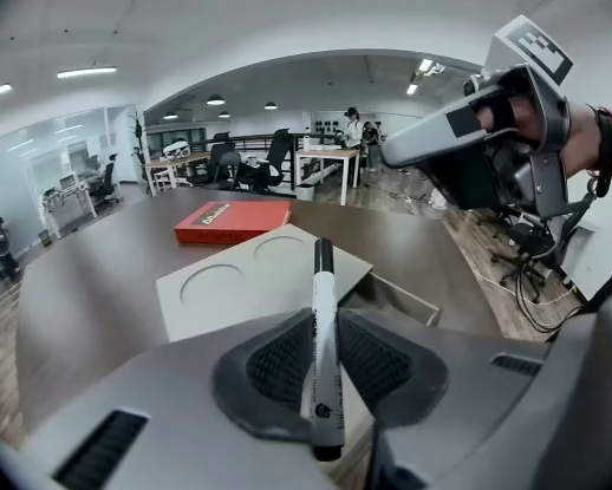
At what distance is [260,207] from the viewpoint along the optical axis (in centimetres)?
44.3

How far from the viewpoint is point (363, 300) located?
232 millimetres

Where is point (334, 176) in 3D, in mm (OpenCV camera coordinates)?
(680, -1635, 3996)

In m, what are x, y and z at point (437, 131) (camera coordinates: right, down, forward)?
(0.093, -0.079, 0.091)

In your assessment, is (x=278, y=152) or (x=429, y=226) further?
(x=278, y=152)

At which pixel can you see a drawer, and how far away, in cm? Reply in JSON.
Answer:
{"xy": [397, 299], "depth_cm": 21.2}

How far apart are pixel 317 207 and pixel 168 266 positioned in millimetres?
410

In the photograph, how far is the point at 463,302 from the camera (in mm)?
212

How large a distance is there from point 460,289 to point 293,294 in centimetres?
27.1

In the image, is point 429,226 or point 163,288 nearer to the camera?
point 163,288

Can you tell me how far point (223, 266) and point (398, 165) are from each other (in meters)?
0.236

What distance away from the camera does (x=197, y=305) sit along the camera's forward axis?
0.178 metres

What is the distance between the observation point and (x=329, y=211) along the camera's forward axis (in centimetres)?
50.3

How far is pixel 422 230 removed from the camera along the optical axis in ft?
1.307

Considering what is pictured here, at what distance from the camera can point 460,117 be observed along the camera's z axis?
0.253ft

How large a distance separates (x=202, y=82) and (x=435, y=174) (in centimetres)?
401.0

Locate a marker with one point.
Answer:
[321,337]

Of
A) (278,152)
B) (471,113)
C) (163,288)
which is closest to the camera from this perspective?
(471,113)

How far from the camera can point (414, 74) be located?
2.773m
